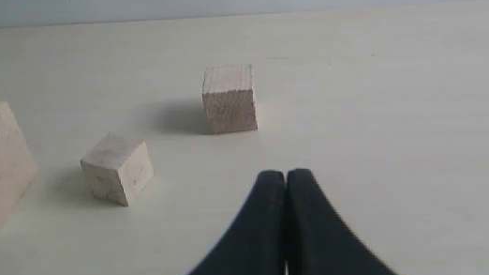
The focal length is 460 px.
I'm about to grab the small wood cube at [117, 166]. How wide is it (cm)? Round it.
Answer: The small wood cube at [117, 166] has a width of 6 cm.
